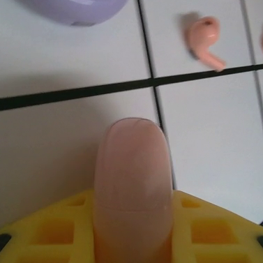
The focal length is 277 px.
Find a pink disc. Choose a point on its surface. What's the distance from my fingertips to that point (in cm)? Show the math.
Where the fingertips would meet: at (133, 204), depth ≈ 9.4 cm
Pink disc: at (132, 166), depth ≈ 7.1 cm
Forward = object depth - fingertip depth = 7.1 - 9.4 = -2.3 cm
Right of the fingertips ≈ -0.1 cm
Down from the fingertips ≈ -1.8 cm
Straight-line distance = sqrt(forward^2 + right^2 + down^2) = sqrt((-2.3)^2 + (-0.1)^2 + (-1.8)^2) = 2.9 cm
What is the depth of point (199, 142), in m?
0.14
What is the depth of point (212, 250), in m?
0.06
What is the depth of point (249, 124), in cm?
17.8
